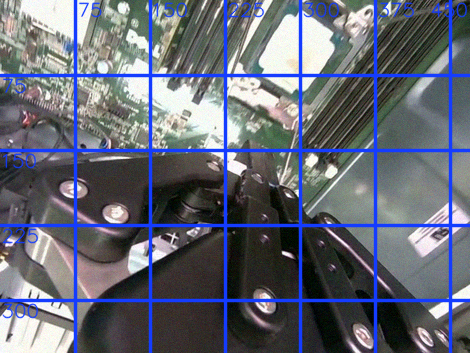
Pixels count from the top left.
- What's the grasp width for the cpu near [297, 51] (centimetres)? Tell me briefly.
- Just about 4.3 centimeters.
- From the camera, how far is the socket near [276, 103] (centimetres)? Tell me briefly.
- About 22.7 centimeters.
